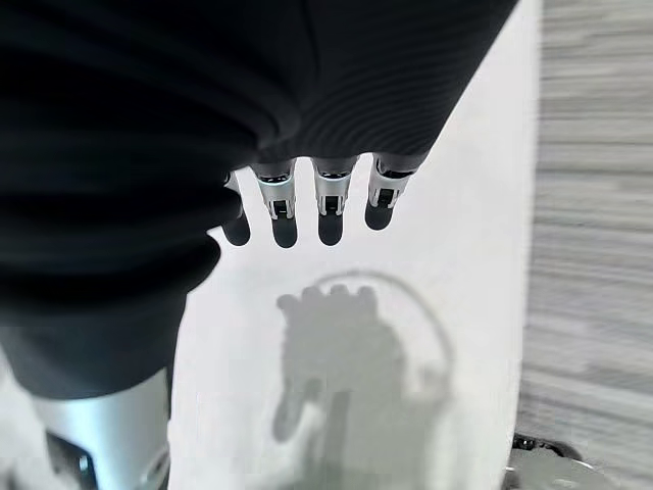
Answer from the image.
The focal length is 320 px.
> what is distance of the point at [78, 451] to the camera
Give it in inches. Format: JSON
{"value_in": 2.6}
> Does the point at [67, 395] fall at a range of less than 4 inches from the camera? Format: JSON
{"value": true}
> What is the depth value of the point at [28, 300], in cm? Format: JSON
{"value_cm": 4.8}
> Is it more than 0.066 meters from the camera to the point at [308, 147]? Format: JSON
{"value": true}
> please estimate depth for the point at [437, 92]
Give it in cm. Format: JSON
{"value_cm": 6.8}
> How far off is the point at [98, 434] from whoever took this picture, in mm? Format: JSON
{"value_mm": 65}
